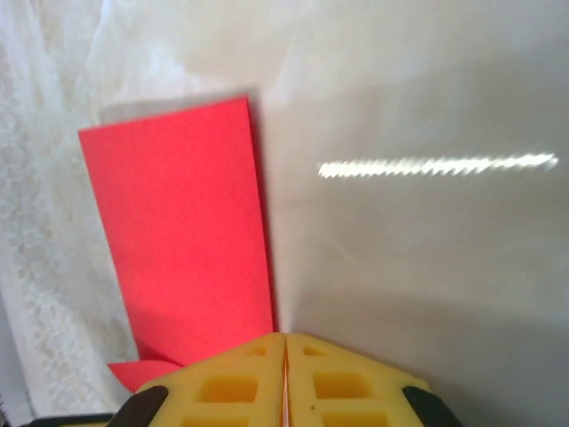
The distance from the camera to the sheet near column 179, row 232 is 12 cm.
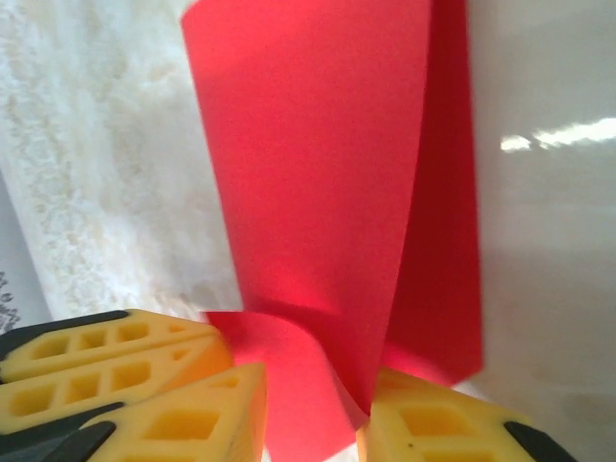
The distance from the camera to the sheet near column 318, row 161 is 10 cm.
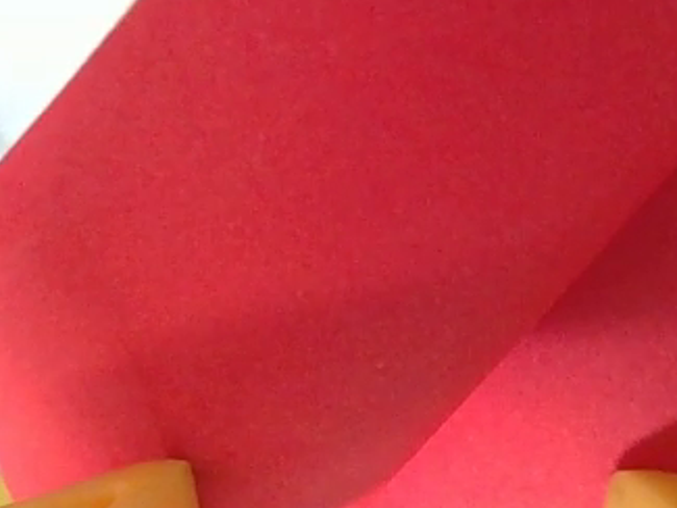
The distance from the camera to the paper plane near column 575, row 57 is 7 cm.
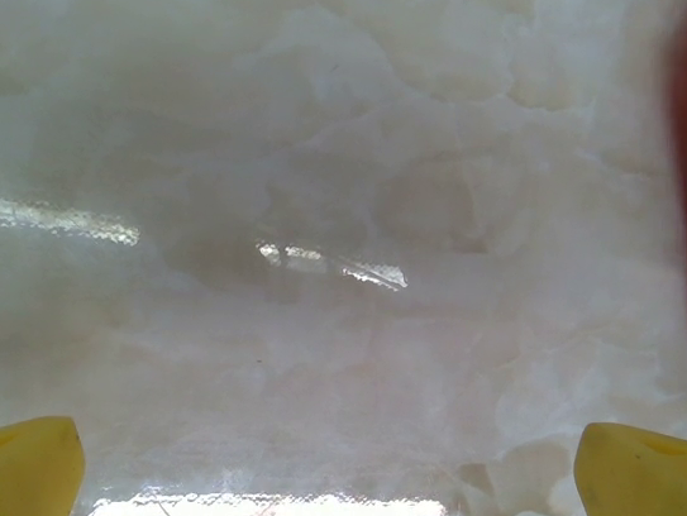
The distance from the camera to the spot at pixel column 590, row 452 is 9 cm.
